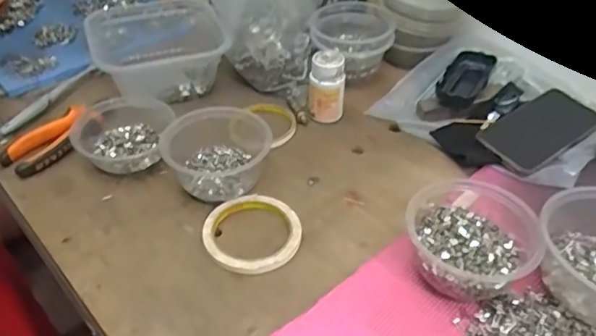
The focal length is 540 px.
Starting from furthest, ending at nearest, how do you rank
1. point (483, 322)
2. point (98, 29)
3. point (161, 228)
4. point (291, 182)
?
1. point (98, 29)
2. point (291, 182)
3. point (161, 228)
4. point (483, 322)

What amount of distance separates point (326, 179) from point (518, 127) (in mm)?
244

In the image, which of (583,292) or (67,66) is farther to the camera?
(67,66)

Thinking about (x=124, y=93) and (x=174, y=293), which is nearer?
(x=174, y=293)

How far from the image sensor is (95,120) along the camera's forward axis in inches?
25.22

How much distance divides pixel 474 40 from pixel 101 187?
0.548 metres

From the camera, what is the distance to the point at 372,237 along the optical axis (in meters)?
0.553

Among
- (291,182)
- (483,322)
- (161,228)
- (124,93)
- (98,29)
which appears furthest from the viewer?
(98,29)

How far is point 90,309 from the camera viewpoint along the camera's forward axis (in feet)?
1.559

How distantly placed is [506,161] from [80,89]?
0.557 metres

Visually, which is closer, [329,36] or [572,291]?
[572,291]

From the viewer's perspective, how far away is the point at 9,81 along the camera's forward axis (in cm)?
72.9

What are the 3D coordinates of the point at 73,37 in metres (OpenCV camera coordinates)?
(-0.343, -0.199, 0.820)

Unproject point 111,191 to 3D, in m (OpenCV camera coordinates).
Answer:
(-0.205, 0.026, 0.591)

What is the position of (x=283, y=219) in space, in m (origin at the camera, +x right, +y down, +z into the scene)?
(-0.016, 0.053, 0.562)

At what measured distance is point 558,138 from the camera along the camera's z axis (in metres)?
0.640

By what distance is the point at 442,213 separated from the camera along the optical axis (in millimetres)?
507

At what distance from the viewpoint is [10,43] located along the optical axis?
822mm

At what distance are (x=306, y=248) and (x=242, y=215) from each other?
0.077m

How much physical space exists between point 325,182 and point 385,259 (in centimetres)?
13.1

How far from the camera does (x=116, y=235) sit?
0.545 m

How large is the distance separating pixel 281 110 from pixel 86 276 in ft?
1.061

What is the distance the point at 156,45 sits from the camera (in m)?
0.836
